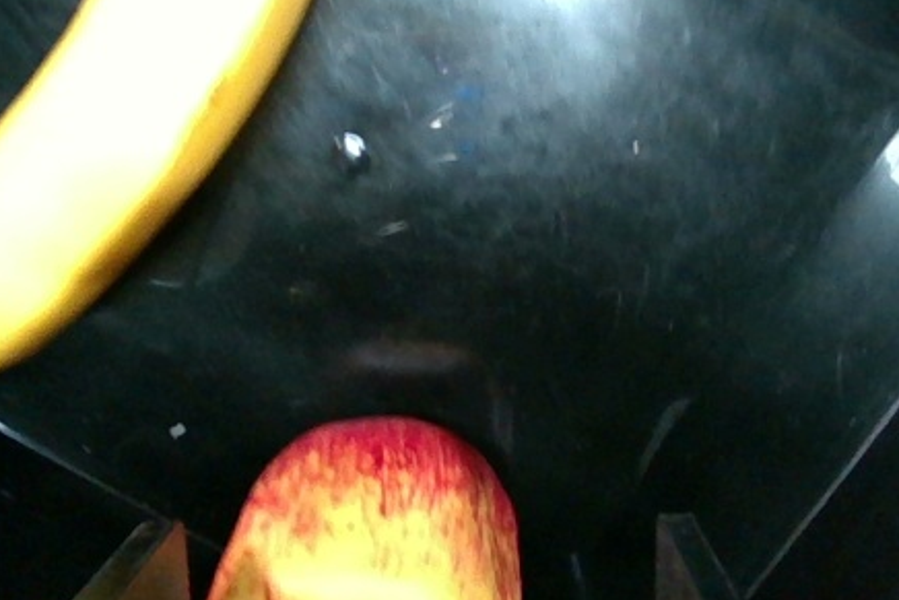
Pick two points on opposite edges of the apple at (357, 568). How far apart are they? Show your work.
Actual size ~ 6.2 cm
Opposite edges: (219, 568), (518, 568)
Apparent size = 518 - 219 = 299 px
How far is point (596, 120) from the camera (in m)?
0.192
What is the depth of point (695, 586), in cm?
12.2
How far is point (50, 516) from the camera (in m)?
0.199
